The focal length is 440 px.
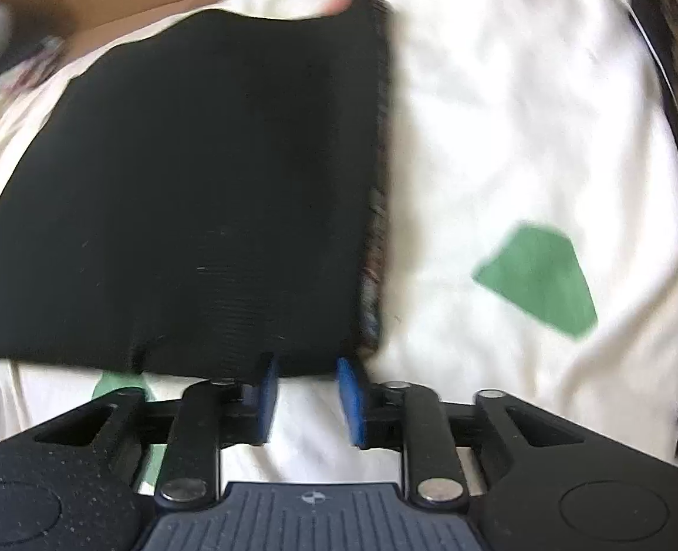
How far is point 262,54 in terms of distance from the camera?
260 mm

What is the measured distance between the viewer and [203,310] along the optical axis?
0.196 metres

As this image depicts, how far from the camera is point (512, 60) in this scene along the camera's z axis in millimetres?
223

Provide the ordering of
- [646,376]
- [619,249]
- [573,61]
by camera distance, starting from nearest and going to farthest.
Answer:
[646,376]
[619,249]
[573,61]

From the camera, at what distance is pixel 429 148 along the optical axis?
0.220 metres

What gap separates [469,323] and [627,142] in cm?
12.5

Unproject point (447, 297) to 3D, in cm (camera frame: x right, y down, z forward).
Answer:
(4.6, 0.9, 18.2)

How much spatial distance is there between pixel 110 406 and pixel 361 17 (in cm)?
28.7

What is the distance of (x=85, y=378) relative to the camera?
220 mm

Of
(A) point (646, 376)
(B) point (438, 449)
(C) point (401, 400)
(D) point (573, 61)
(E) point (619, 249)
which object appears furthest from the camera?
(D) point (573, 61)

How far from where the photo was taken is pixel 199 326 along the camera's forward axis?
0.191 meters

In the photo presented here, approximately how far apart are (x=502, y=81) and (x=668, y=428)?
0.651ft

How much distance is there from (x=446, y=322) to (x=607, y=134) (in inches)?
5.10

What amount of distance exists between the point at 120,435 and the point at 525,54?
0.887 feet

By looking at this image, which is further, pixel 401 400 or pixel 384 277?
pixel 384 277

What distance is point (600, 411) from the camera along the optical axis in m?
0.139

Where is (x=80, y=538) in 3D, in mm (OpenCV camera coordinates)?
(-34, 36, 43)

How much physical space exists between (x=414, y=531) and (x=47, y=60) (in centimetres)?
81.4

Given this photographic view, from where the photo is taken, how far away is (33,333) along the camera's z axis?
23.5 cm

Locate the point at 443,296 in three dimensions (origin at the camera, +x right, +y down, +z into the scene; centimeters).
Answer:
(4.5, 0.9, 18.3)

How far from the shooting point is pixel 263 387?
10.1cm

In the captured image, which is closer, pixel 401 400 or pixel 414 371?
pixel 401 400

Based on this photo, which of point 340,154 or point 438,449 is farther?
point 340,154
